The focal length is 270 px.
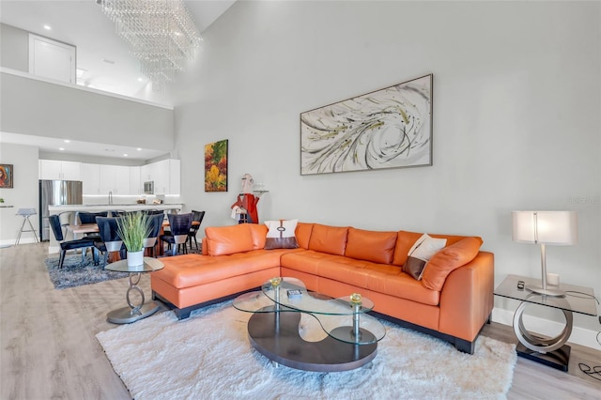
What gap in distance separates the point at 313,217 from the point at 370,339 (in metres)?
2.67

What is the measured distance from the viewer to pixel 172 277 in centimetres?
266

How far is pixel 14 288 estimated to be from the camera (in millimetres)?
3568

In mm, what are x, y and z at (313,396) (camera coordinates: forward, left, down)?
(1632, -77, 1189)

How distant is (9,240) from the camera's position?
22.8ft

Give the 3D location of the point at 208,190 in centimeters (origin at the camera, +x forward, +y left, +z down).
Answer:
(661, 224, -24)

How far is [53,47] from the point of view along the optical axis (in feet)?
23.6

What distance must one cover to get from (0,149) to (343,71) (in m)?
8.57

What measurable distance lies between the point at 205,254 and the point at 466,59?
3.80m

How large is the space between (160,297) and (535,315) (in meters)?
3.79

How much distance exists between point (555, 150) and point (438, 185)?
101 cm

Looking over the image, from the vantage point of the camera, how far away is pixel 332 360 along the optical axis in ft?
5.57

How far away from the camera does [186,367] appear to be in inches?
74.7

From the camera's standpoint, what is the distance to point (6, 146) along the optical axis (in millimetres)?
6789

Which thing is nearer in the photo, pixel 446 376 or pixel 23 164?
pixel 446 376

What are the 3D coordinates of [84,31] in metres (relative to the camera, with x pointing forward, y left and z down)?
(6.88, 5.49, -4.30)

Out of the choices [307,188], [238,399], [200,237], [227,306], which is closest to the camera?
[238,399]

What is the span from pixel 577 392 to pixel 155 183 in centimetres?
922

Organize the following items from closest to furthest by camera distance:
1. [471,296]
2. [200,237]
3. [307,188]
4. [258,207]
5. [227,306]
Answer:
[471,296]
[227,306]
[307,188]
[258,207]
[200,237]

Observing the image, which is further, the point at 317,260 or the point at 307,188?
the point at 307,188

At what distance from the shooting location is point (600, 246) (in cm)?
224

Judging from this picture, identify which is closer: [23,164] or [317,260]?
[317,260]

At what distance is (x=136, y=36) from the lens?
527 cm
